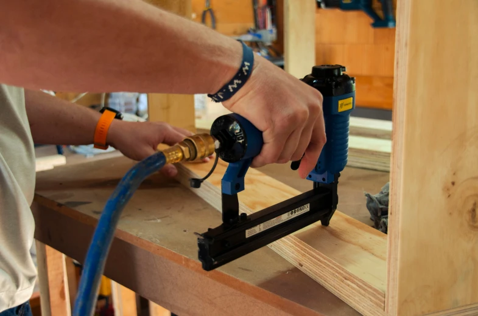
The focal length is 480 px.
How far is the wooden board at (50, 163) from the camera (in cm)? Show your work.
Opposite edges: (35, 165), (66, 160)
Real span ≈ 11.6 cm
Span in the image = √((66 - 35)² + (165 - 160)²) = 31 px
Depth = focal length · real span / span in the image = 480 · 11.6 / 31 = 179.6 cm
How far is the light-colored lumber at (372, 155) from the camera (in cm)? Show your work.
Opposite edges: (348, 150), (390, 155)
Real span ≈ 12.8 cm
Span in the image = √((390 - 348)² + (155 - 150)²) = 42 px
Depth = focal length · real span / span in the image = 480 · 12.8 / 42 = 146.3 cm
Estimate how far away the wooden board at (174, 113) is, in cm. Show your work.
Opposite edges: (147, 112), (195, 112)
Real span ≈ 15.3 cm
Span in the image = 195 - 147 = 48 px
Depth = focal length · real span / span in the image = 480 · 15.3 / 48 = 153.0 cm
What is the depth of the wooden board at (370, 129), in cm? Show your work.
Opposite edges: (349, 125), (391, 130)
Real span ≈ 14.9 cm
Span in the image = √((391 - 349)² + (130 - 125)²) = 42 px
Depth = focal length · real span / span in the image = 480 · 14.9 / 42 = 170.3 cm
